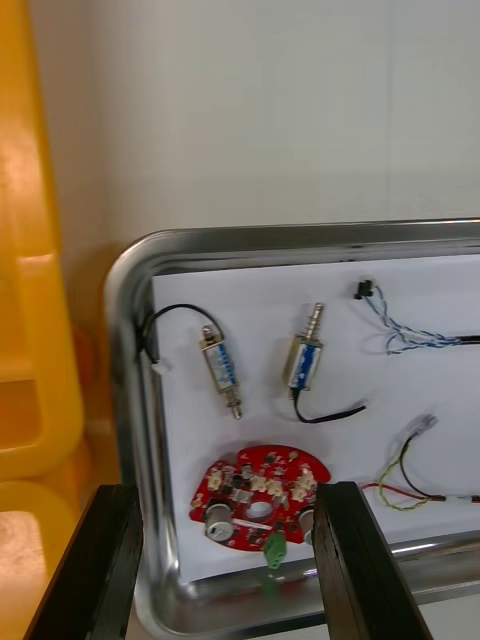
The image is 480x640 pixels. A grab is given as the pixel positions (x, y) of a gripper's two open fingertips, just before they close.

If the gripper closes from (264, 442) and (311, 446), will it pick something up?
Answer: No

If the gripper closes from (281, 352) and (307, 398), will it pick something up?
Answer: No

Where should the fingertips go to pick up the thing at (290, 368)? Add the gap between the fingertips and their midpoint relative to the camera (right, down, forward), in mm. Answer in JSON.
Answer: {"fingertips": [[270, 358], [325, 372]], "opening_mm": 38, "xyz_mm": [42, 34, 244]}

